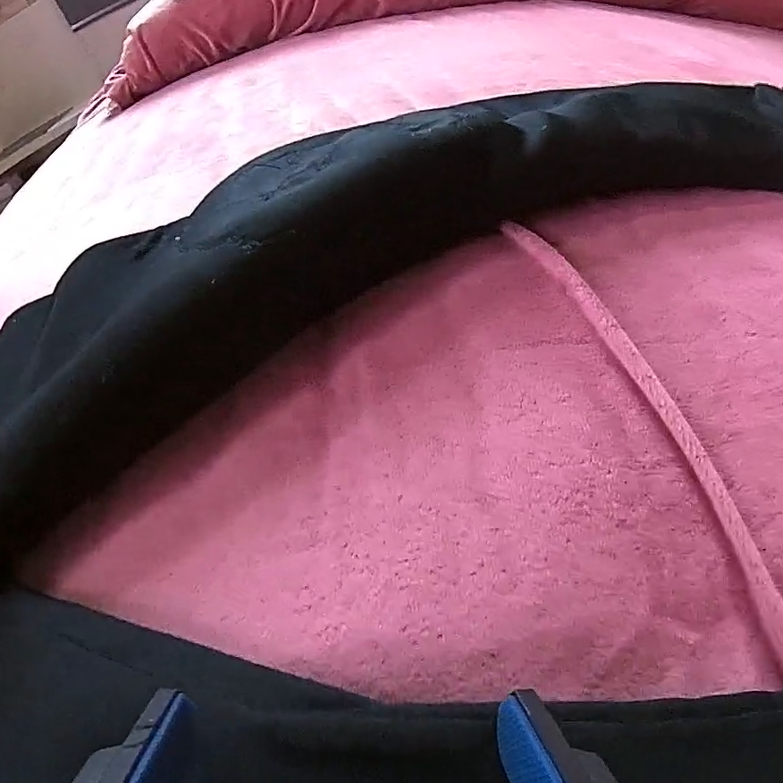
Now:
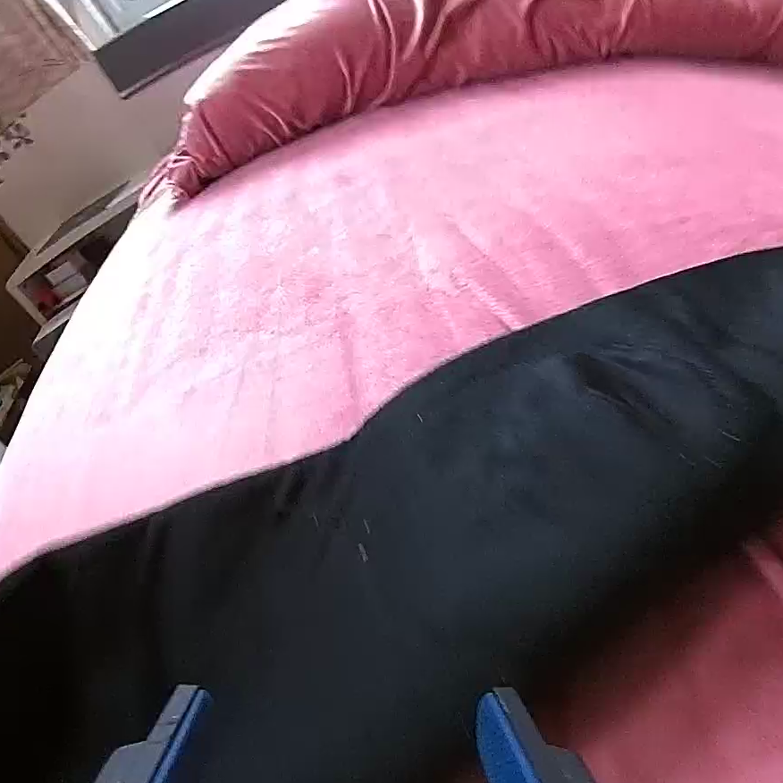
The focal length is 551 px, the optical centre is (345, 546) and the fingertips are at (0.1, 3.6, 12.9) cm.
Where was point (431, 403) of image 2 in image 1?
[256, 165]
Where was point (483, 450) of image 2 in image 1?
[283, 177]
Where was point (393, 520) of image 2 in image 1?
[211, 225]
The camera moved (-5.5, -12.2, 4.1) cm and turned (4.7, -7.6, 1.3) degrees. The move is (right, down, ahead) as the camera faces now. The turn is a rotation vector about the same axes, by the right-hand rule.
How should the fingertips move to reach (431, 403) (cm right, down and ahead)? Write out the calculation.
In image 1: (256, 165)
Lens distortion: too large to triangulate
Estimated depth ~ 21.3 cm
Right of the camera ~ 3.4 cm
Down from the camera ~ -5.7 cm
Offset = (right, down, depth) - fingertips = (3.4, -5.7, 21.3) - (0.1, 3.6, 12.9) = (3.3, -9.3, 8.4) cm
Would the fingertips close on that exact spot? no
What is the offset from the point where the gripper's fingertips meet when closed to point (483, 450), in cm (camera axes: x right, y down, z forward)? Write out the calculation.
In image 1: (283, 177)
Lens distortion: too large to triangulate
Estimated depth ~ 18.1 cm
Right of the camera ~ 4.7 cm
Down from the camera ~ -3.2 cm
Offset = (right, down, depth) - fingertips = (4.7, -3.2, 18.1) - (0.1, 3.6, 12.9) = (4.6, -6.8, 5.2) cm
Would the fingertips close on that exact spot? no
